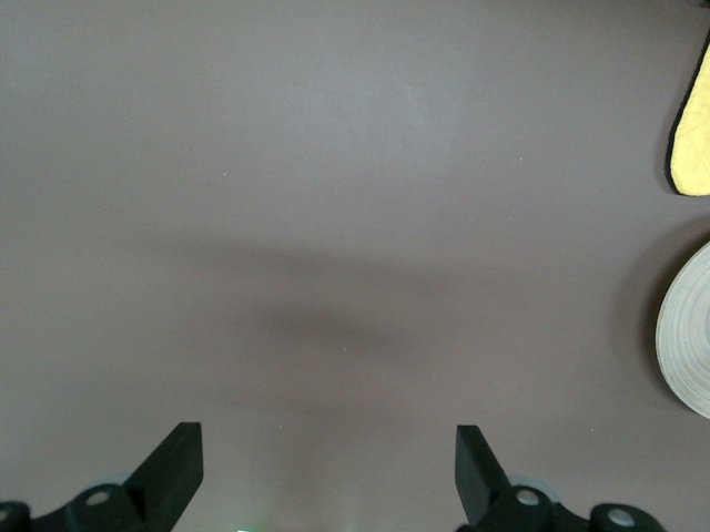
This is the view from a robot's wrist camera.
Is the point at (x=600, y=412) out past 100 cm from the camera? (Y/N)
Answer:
N
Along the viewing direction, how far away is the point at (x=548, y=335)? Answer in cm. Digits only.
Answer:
59.2
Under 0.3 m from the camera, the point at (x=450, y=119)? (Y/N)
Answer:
N
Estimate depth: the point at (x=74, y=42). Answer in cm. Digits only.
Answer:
49.5
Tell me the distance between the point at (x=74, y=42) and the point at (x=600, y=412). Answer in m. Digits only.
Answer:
0.840
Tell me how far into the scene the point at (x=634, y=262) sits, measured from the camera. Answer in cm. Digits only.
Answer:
57.1
